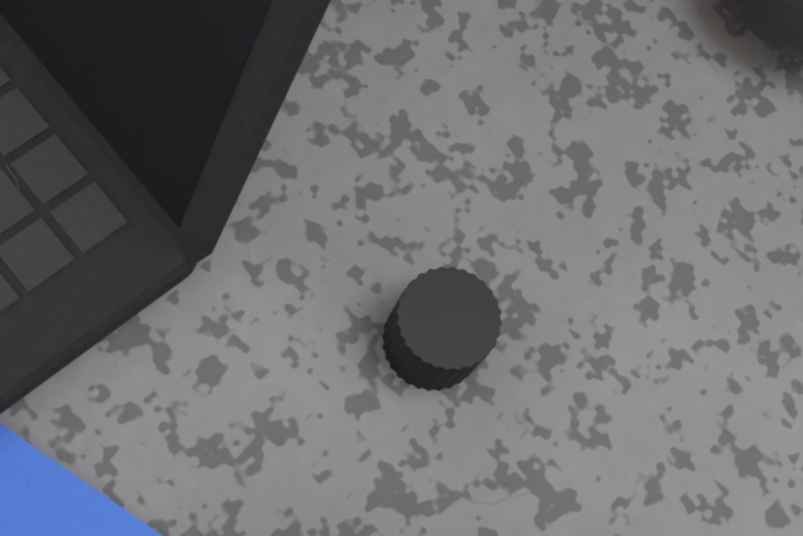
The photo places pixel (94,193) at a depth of 384 mm.
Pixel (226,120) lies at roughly 326 mm from the camera.
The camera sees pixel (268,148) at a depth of 414 mm.
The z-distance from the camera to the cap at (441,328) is 375 mm.
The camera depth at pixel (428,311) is 376 mm.
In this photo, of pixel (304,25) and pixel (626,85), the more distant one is pixel (626,85).
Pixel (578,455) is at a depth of 399 mm.
